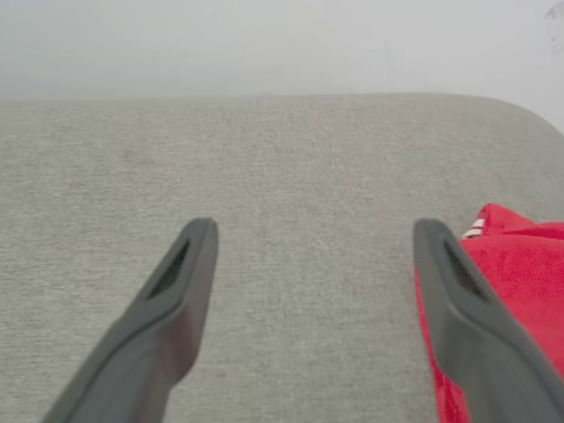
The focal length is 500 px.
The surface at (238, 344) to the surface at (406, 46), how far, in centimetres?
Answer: 44.3 cm
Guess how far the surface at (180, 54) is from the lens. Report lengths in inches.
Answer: 21.6 in
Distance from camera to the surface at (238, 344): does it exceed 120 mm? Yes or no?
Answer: yes
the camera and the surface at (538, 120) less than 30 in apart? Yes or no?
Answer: yes
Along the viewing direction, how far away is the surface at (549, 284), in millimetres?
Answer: 233 mm
